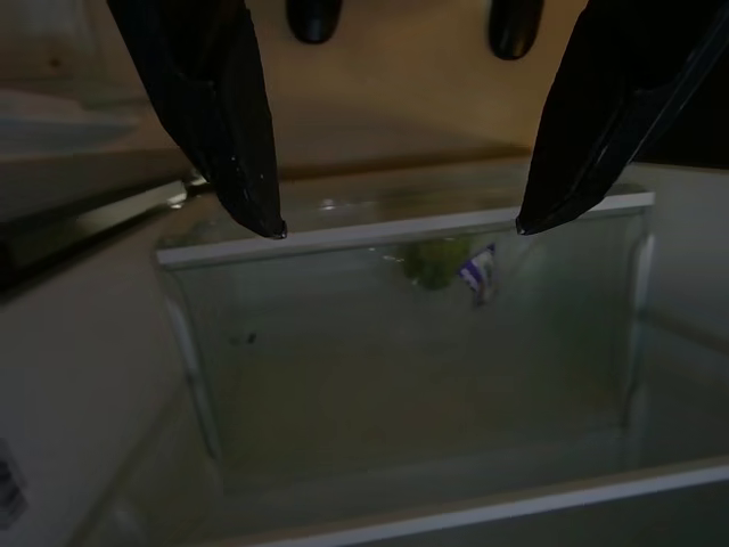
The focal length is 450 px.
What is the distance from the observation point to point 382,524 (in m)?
0.218

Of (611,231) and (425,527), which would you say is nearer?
(425,527)

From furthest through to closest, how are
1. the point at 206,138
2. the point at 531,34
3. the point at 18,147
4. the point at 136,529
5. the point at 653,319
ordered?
the point at 531,34 → the point at 653,319 → the point at 136,529 → the point at 18,147 → the point at 206,138

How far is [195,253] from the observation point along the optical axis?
0.370 m

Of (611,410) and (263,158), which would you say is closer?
(263,158)

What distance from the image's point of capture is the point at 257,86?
0.089m

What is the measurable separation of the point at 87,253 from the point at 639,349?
485mm

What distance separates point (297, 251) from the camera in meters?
0.389

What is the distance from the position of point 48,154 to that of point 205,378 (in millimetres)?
248

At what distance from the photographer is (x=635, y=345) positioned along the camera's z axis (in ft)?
1.484

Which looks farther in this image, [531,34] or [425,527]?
[531,34]

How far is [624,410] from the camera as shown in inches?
18.70

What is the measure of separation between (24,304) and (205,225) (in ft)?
0.771

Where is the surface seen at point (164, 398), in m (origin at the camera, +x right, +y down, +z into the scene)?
(-0.151, 0.086, 0.338)

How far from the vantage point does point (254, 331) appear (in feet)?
1.448

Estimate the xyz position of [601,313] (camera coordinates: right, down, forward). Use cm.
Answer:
(24.8, 3.2, 47.1)

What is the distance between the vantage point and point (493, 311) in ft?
1.603

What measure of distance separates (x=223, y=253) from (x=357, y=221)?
11.8 cm

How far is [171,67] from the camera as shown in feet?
0.212

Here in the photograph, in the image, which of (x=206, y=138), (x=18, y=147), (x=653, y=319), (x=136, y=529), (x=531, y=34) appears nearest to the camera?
(x=206, y=138)

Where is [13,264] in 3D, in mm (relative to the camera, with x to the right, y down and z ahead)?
(-166, -9, 211)

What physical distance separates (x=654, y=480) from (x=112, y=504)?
0.283m

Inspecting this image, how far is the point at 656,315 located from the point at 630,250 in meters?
0.066
